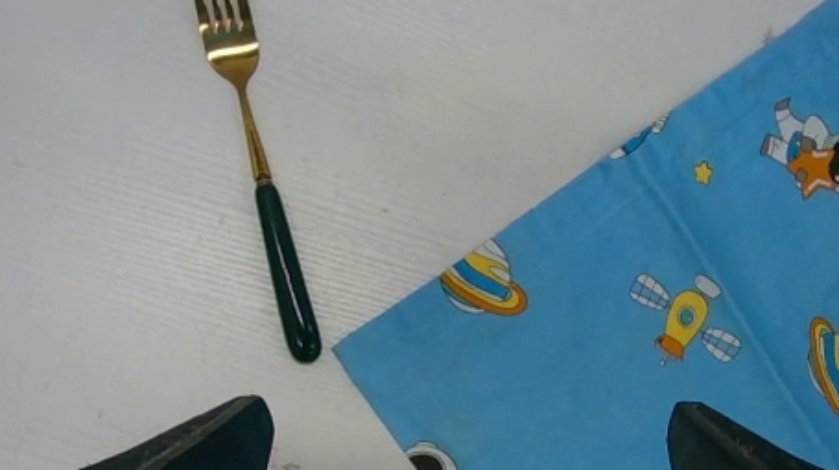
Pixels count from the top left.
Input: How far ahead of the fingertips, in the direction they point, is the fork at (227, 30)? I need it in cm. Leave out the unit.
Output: 23.7
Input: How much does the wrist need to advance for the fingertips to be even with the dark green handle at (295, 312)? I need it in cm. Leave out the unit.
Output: 13.3
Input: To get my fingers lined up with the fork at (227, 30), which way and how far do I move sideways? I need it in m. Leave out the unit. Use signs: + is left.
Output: 0.121
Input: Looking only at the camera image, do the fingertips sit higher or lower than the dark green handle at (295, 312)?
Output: lower
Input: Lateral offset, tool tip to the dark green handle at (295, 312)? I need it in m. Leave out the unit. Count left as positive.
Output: 0.087
